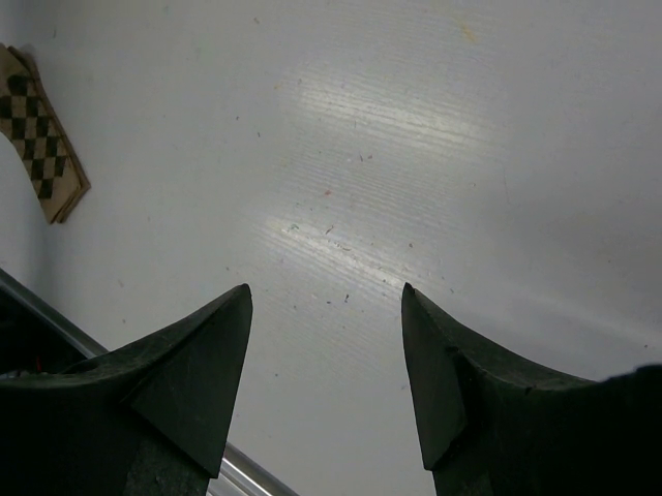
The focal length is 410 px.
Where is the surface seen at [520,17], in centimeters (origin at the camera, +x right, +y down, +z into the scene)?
(10.5, -13.2, 23.2)

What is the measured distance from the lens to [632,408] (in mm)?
35

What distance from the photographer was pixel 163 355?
8.3 centimetres

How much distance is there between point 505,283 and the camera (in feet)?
0.820

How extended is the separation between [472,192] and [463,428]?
8.01 inches

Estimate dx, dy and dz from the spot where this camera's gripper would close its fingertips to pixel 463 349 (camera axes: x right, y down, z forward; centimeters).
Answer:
(3.2, 0.4, -6.2)

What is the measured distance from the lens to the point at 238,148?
33.6 cm

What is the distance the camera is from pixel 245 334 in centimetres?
13.9

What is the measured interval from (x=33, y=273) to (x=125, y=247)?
0.189m

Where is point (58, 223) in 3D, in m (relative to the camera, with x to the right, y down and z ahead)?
(-0.321, -0.025, 0.460)

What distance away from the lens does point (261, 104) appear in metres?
0.322

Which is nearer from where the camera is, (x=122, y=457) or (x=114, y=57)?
(x=122, y=457)

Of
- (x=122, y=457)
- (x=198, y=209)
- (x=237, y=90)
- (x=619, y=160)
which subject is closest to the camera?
(x=122, y=457)

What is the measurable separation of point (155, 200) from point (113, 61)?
14.8 cm

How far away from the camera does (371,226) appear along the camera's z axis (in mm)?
288

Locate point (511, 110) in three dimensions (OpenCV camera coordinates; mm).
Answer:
(102, -80, 239)

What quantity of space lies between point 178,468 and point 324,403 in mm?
250

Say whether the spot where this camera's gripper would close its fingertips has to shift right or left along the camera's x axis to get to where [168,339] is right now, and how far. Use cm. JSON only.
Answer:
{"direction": "left", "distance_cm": 3.4}

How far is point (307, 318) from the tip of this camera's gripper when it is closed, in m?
0.176

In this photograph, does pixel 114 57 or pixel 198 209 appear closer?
pixel 198 209

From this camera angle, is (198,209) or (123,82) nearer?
(198,209)

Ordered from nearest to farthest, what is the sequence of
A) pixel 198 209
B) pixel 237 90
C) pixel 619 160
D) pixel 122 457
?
1. pixel 122 457
2. pixel 619 160
3. pixel 237 90
4. pixel 198 209

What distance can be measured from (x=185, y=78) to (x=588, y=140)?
1.039 ft

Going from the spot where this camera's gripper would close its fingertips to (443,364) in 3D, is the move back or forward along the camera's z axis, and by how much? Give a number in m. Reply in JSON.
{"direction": "back", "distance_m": 0.063}

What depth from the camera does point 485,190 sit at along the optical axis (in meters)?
0.250

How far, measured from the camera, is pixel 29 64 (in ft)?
1.522

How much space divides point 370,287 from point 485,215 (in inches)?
3.67
